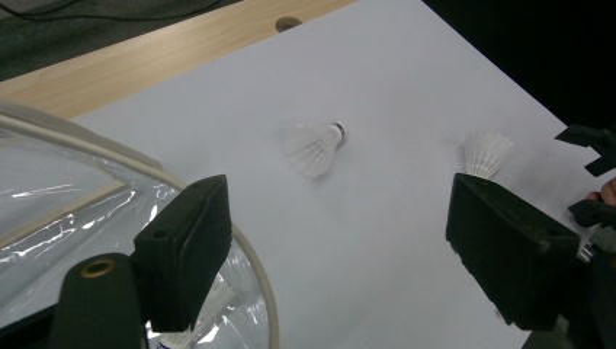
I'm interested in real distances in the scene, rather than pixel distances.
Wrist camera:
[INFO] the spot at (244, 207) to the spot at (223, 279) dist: 78 mm
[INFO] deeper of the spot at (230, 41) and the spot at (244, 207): The spot at (230, 41)
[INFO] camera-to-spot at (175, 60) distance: 431 mm
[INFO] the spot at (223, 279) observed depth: 308 mm
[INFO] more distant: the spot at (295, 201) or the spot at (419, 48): The spot at (419, 48)
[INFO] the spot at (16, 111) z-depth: 345 mm
